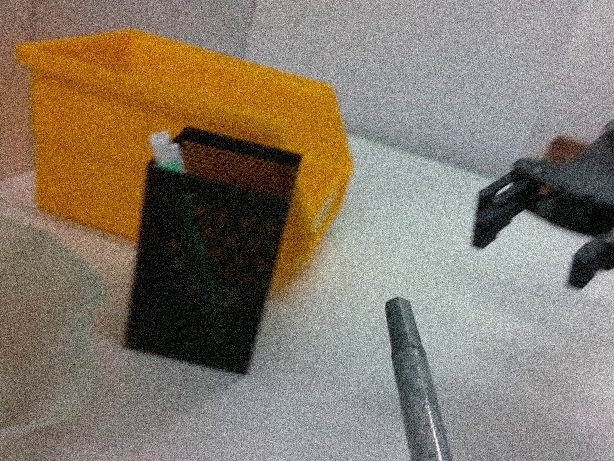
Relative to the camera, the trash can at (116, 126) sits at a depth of 0.387 m.
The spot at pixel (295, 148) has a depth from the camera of 0.490 m.
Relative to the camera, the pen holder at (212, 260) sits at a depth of 0.300 m.
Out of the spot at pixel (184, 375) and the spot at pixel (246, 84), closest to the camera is the spot at pixel (184, 375).
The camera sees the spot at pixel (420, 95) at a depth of 0.784 m.
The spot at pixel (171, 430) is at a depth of 0.283 m.
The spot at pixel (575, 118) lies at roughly 2.549 m from the camera.
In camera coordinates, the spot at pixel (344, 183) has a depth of 0.481 m.
